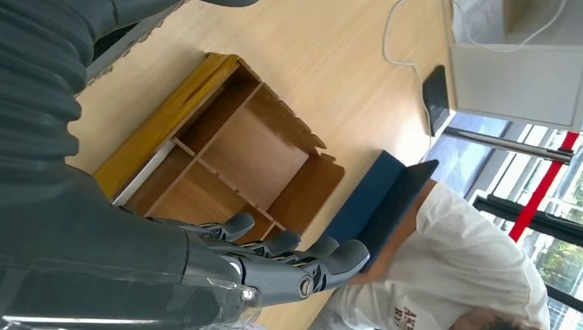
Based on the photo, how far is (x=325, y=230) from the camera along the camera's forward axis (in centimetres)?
60.2

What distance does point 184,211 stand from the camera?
0.337m

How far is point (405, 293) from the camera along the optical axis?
711 mm

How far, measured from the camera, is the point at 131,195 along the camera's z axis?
11.24 inches

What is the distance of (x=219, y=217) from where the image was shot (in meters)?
0.359

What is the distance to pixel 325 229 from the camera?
60.2cm

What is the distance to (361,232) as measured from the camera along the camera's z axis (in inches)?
23.69
